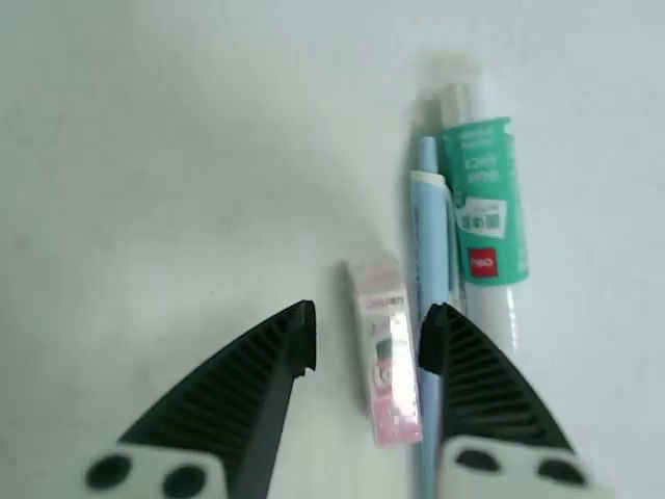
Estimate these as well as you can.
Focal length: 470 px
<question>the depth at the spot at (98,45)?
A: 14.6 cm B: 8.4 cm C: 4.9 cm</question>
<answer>A</answer>
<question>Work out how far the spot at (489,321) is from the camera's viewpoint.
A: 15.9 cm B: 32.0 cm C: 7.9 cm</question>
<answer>A</answer>
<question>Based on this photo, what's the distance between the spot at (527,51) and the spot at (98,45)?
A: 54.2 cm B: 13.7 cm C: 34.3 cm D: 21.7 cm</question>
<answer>B</answer>
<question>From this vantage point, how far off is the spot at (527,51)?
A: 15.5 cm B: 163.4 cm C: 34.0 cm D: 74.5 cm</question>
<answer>A</answer>
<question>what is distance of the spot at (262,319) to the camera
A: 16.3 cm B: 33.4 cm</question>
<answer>A</answer>
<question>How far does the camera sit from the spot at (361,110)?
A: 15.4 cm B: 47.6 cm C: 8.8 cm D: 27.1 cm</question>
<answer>A</answer>
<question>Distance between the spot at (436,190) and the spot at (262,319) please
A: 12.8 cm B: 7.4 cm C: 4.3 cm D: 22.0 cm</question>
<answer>B</answer>
